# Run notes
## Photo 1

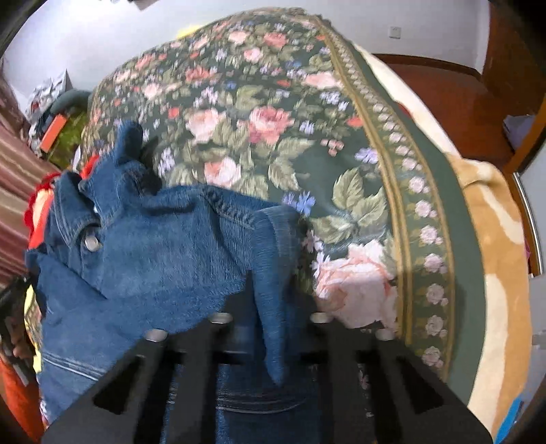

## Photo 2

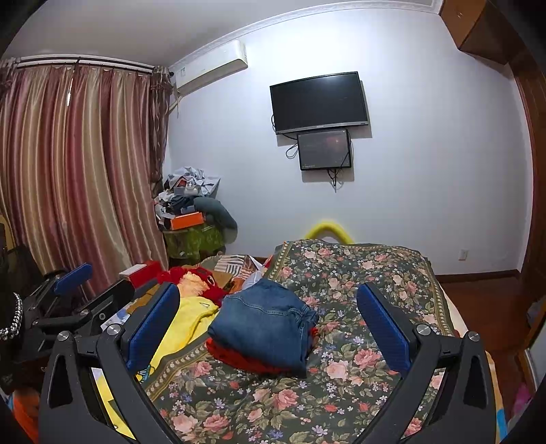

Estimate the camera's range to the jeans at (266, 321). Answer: 18.7 inches
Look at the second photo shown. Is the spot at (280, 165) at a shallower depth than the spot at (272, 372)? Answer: No
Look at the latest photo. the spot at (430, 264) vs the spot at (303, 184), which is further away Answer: The spot at (303, 184)
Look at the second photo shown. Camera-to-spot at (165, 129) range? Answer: 79.8 inches
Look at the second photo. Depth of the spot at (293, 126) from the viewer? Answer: 58.9 inches
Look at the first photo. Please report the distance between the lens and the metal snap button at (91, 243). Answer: 7.0 inches
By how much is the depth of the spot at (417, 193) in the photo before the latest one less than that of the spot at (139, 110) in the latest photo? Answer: 61.9 inches
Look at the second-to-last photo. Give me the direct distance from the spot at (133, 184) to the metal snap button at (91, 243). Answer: 4.1 inches
